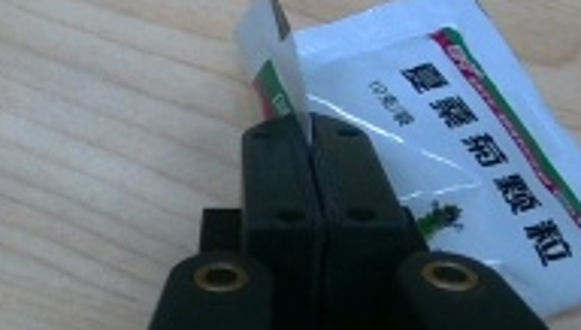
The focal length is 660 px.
farthest of the spot at pixel (101,152) and the spot at pixel (376,295): The spot at pixel (101,152)
direct distance the flat white foil sachet at (455,137)–the spot at pixel (376,295): 5.6cm
viewer distance to the flat white foil sachet at (455,137): 12.9cm
3D distance between the spot at pixel (77,140) and the spot at pixel (443,59): 7.5cm
